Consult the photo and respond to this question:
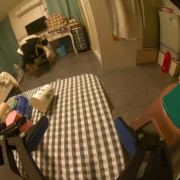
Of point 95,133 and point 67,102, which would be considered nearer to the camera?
point 95,133

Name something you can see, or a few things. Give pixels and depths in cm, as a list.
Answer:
- tablecloth (79,111): 24.5 cm

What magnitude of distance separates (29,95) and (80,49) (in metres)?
2.090

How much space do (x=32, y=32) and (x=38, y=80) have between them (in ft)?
5.757

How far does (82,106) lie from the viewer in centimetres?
25.6

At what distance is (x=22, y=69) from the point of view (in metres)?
2.119

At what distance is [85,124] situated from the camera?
21.0cm

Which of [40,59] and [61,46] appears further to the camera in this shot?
[61,46]

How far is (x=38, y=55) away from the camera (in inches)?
57.85

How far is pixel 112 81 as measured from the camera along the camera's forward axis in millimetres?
1119

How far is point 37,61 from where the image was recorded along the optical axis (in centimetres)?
202.5

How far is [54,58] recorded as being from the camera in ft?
7.510

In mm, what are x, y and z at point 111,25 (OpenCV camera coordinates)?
(304, -836, 847)

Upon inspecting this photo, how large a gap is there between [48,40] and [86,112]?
229.2cm

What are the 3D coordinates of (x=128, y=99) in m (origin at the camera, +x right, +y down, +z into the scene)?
(0.423, 0.102, 0.875)

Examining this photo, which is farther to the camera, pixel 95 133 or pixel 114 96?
pixel 114 96

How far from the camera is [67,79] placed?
37.6 cm

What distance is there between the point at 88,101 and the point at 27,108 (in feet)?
0.758
